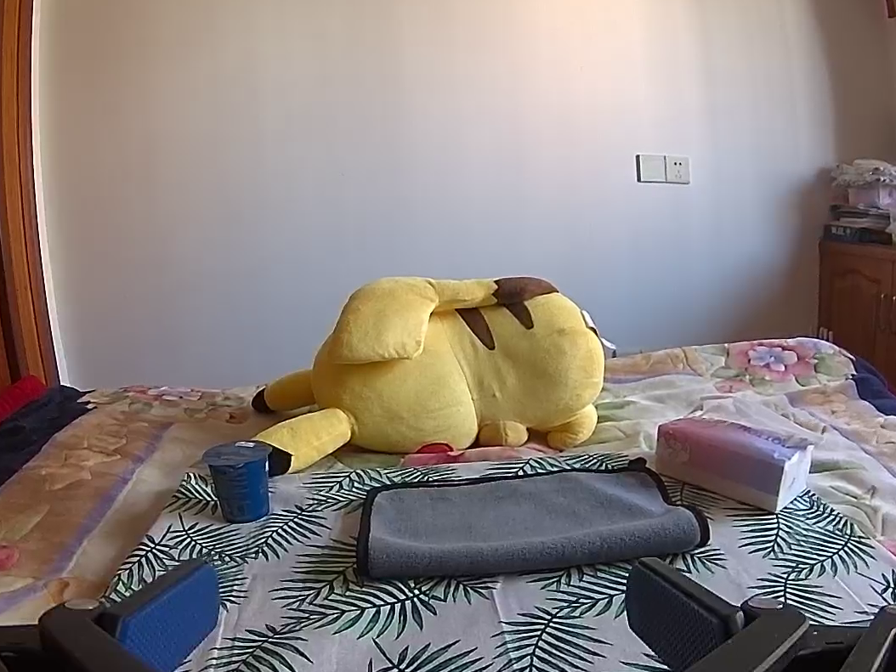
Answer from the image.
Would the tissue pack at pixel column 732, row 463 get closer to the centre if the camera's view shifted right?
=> Yes.
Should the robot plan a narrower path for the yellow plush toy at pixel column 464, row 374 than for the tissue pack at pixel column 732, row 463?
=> No.
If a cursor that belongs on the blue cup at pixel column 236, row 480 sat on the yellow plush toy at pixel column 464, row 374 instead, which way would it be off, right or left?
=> Right.
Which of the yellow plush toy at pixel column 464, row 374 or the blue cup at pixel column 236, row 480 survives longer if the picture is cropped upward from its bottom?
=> The yellow plush toy.
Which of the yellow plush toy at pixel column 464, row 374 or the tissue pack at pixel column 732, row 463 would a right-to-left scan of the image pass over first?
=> The tissue pack.
